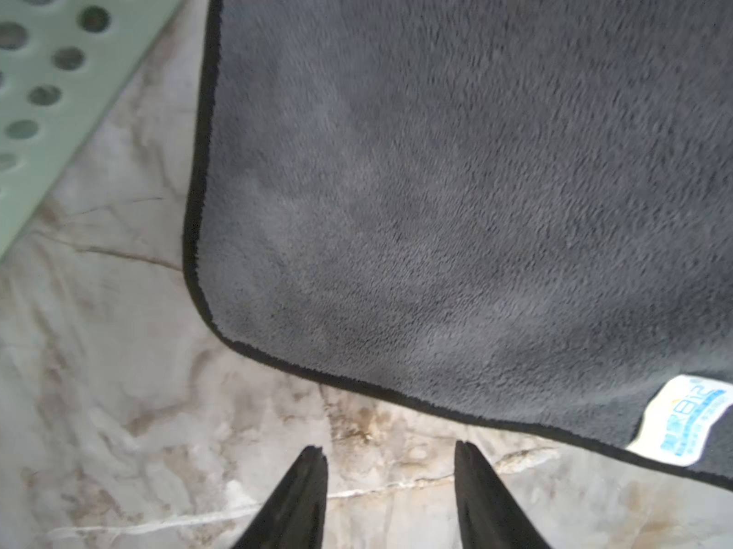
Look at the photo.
Input: Would the horizontal pixel coordinate of the centre be larger than that of the pale green perforated basket @ x=47, y=56?
Output: yes
Input: Of the two sideways gaps around the pale green perforated basket @ x=47, y=56, is the gap to the left border the larger one?
Output: no
